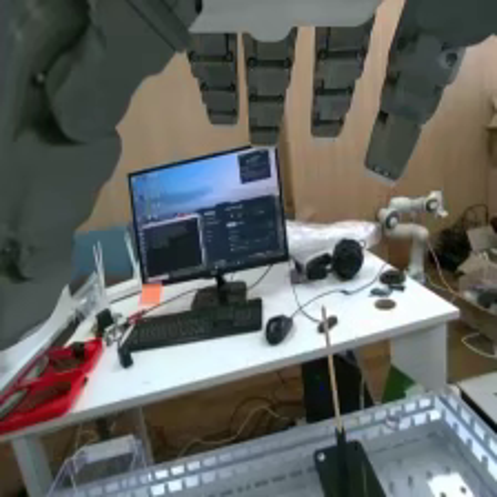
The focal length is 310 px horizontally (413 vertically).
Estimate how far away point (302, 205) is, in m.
2.642
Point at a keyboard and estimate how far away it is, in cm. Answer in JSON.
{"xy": [198, 325], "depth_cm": 95.7}
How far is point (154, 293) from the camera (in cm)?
108.7
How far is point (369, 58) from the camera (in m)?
2.584
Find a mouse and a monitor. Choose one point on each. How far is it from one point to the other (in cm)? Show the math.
Mouse: at (278, 329), depth: about 82.4 cm
Monitor: at (209, 216), depth: about 108.3 cm
Gap across the image: about 33.5 cm
Depth gap = 108.3 - 82.4 = 25.9 cm
Total distance = sqrt(gap across the image^2 + depth gap^2) = sqrt(33.5^2 + 25.9^2) = 42.3 cm
